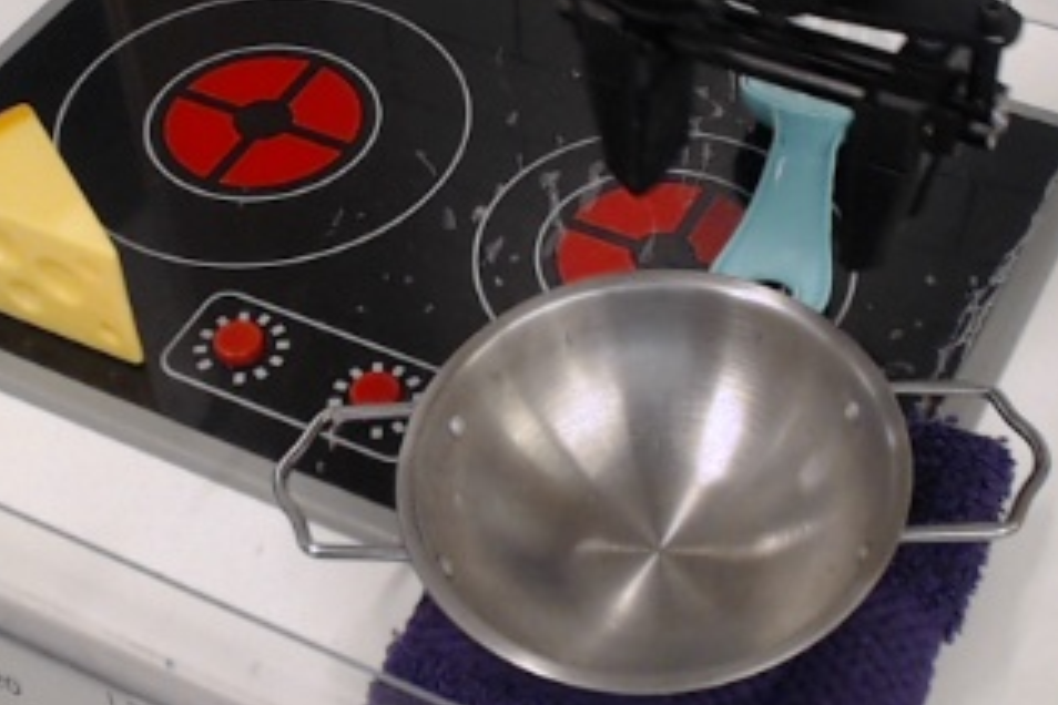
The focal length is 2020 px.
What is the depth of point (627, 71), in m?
0.437
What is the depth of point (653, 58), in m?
0.443
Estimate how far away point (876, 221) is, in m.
0.427
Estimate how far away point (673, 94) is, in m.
0.460
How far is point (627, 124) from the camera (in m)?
0.448
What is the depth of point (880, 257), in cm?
43.6
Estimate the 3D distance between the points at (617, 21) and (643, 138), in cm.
3.3
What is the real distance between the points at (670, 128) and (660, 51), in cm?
2.6
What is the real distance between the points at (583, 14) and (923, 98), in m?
0.077
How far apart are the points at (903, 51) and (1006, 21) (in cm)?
2.2
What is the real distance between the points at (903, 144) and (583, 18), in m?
0.075
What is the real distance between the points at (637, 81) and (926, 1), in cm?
6.7
